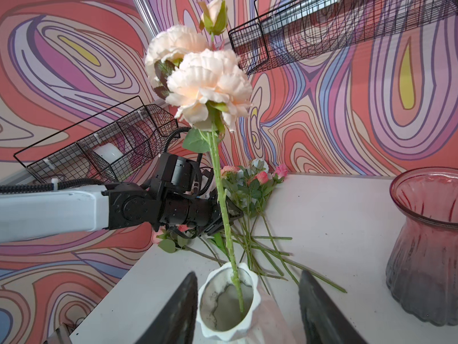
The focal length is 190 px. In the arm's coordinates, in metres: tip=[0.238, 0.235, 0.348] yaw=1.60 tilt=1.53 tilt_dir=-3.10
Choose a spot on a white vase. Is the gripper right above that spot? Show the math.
White vase: at (262, 326)
Where the gripper would land: below the picture
Error right in the picture ≈ -0.024 m
Error up in the picture ≈ 0.038 m
Picture right, in the arm's axes = (cos(yaw), sin(yaw)) = (cos(1.60), sin(1.60)) = (-0.029, 1.000)
Picture up, in the arm's axes = (-sin(yaw), cos(yaw)) = (-1.000, -0.029)
Move = error right * picture right + error up * picture up = -0.024 * (-0.029, 1.000) + 0.038 * (-1.000, -0.029) = (-0.037, -0.025) m
Goal = tip + move = (0.238, 0.235) + (-0.037, -0.025) = (0.201, 0.210) m
Distance to move = sqrt((-0.037)^2 + (-0.025)^2) = 0.045 m
Lined up (within 0.02 m)? 0.045 >= 0.02, so no
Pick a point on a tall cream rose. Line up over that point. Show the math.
Tall cream rose: at (207, 78)
Where the gripper would land: below the picture
Error right in the picture ≈ 0.000 m
Error up in the picture ≈ 0.114 m
Picture right, in the arm's axes = (cos(yaw), sin(yaw)) = (cos(1.60), sin(1.60)) = (-0.029, 1.000)
Picture up, in the arm's axes = (-sin(yaw), cos(yaw)) = (-1.000, -0.029)
Move = error right * picture right + error up * picture up = 0.000 * (-0.029, 1.000) + 0.114 * (-1.000, -0.029) = (-0.114, -0.003) m
Goal = tip + move = (0.238, 0.235) + (-0.114, -0.003) = (0.124, 0.232) m
Distance to move = sqrt((-0.114)^2 + (-0.003)^2) = 0.114 m
Lined up to begin with (within 0.02 m)? 0.114 >= 0.02, so no
